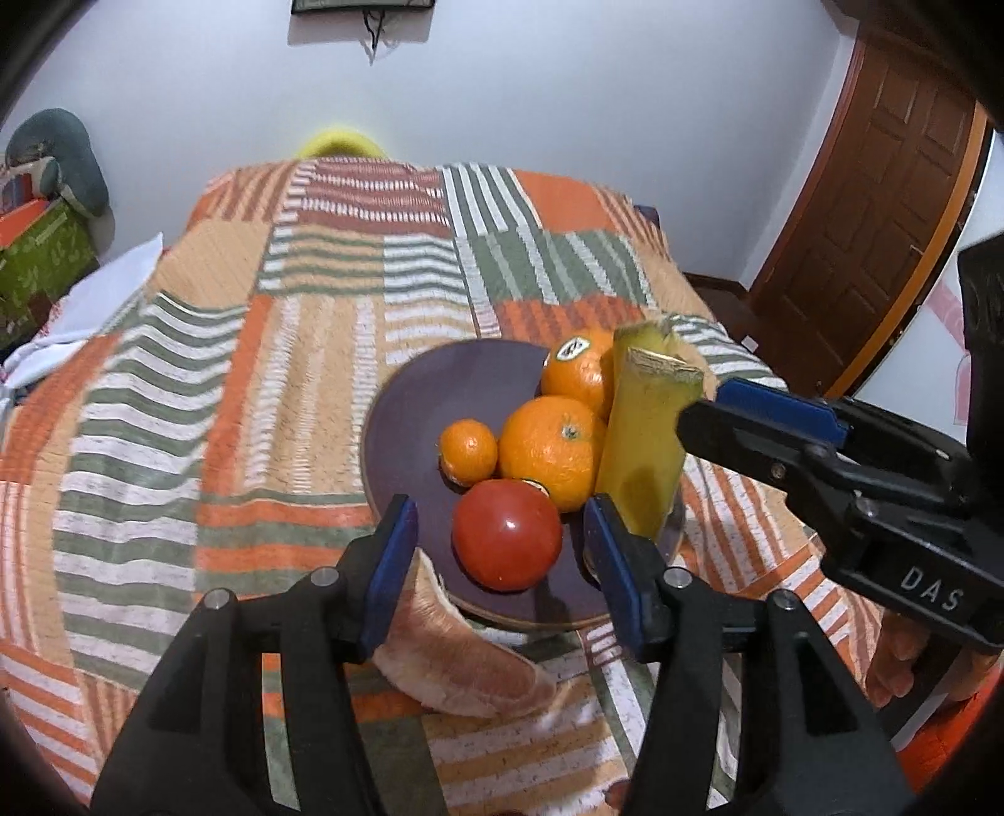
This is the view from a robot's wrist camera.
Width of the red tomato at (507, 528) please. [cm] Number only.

4.6

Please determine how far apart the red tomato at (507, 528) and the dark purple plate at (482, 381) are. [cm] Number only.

12.3

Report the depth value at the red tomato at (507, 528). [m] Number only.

0.148

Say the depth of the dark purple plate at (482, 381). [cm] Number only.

25.1

